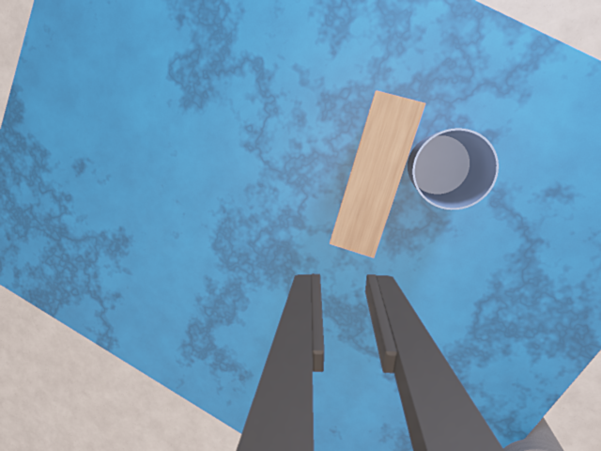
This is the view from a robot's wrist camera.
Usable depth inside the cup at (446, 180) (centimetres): 9.7
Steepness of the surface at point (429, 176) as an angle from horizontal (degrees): 0
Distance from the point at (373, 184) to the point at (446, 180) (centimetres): 12.4
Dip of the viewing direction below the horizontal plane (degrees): 74
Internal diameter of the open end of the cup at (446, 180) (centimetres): 6.9
